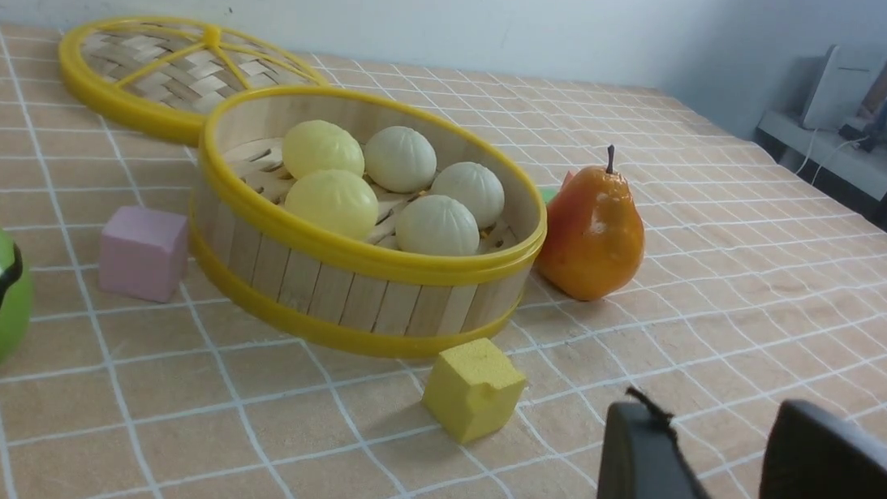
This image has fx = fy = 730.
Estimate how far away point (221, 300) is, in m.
0.403
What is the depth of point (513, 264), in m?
0.415
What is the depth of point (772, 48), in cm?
123.6
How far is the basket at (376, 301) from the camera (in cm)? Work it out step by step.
Physical span ~ 19.6 cm
Edges: (201, 171), (527, 279)
Span in pixels = sqrt((527 - 201)**2 + (279 - 171)**2) = 343 px
Distance from the camera = focal length * physical span / span in pixels = 730 * 19.6 / 343 = 41.7 cm
